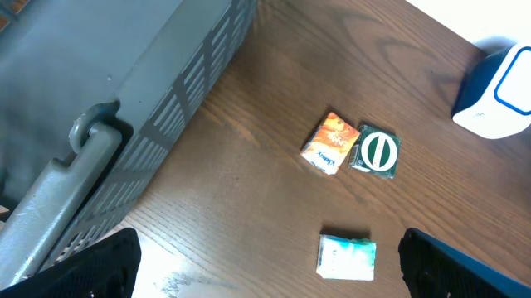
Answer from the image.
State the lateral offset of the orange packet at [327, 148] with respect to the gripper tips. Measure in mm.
82mm right
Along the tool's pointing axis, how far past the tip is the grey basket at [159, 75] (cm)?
10.8cm
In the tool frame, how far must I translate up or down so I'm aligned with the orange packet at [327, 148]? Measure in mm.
89mm down
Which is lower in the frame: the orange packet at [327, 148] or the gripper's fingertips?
the gripper's fingertips
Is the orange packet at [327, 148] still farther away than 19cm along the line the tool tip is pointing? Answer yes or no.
yes
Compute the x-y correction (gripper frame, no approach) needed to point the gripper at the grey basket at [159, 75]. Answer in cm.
7.0cm left / 3.9cm up
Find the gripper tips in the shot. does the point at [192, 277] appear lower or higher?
lower
